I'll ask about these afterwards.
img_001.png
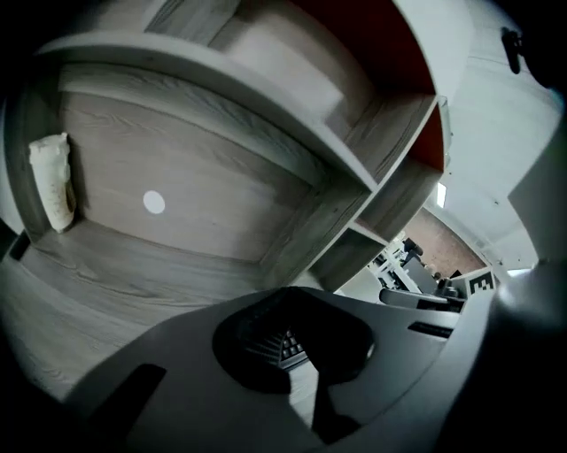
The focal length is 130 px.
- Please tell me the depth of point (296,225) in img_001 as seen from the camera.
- approx. 29.8 cm
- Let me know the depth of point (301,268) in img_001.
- approx. 25.3 cm
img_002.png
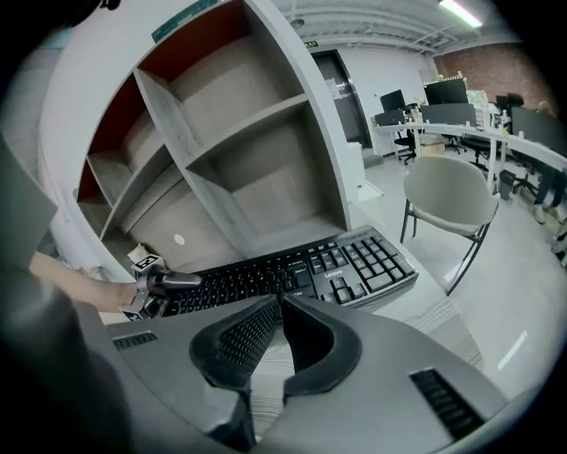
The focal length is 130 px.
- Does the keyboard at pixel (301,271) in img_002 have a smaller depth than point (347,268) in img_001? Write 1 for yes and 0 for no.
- 1
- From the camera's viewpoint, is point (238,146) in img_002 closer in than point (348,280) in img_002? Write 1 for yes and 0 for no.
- 0
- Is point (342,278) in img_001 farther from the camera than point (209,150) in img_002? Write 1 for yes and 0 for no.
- 1
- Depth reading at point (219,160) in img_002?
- approx. 28.9 cm
